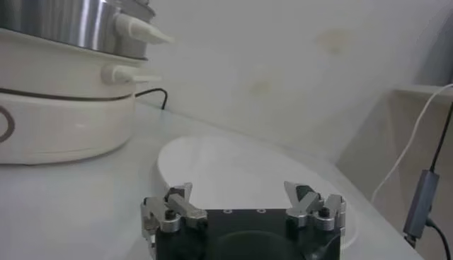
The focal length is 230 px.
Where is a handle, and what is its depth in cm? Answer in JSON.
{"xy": [132, 28], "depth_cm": 27.7}
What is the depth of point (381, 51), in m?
0.629
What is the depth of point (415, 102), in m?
0.656
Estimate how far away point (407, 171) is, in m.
0.700
